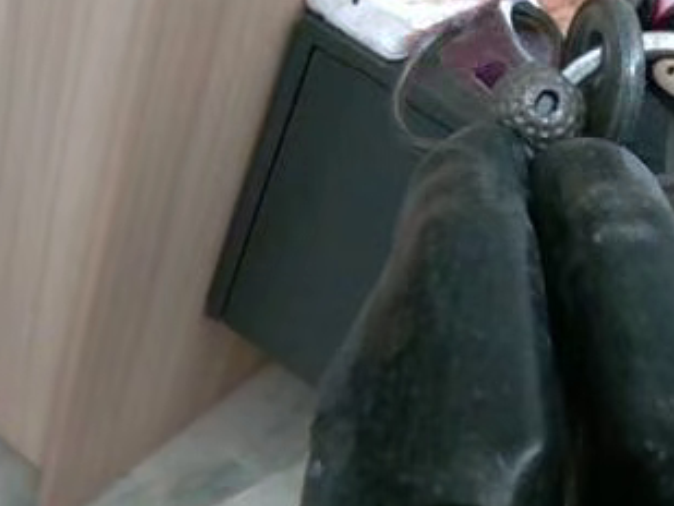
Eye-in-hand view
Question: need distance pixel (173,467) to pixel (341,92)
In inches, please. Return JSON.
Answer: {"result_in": 20.7}

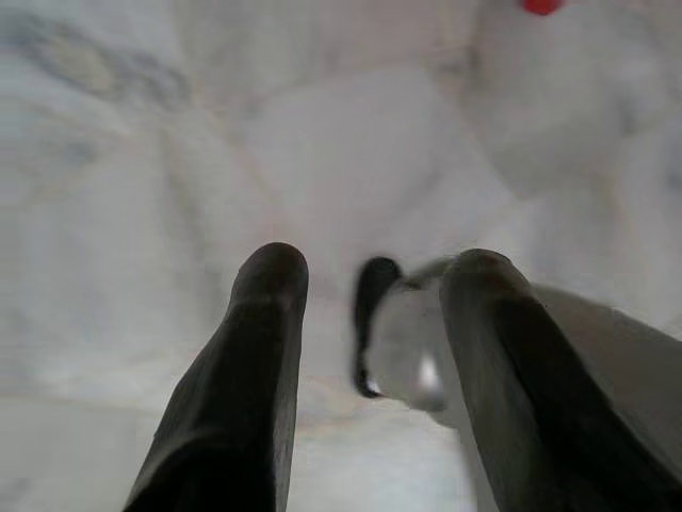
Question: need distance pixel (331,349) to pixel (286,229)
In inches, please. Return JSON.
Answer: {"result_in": 7.1}

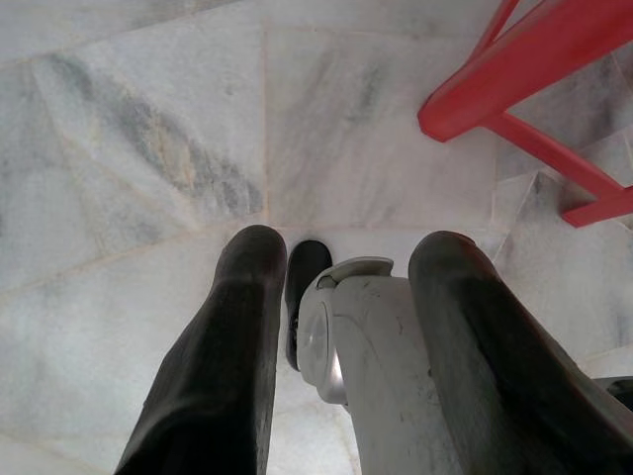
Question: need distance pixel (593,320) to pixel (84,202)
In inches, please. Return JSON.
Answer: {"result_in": 33.3}

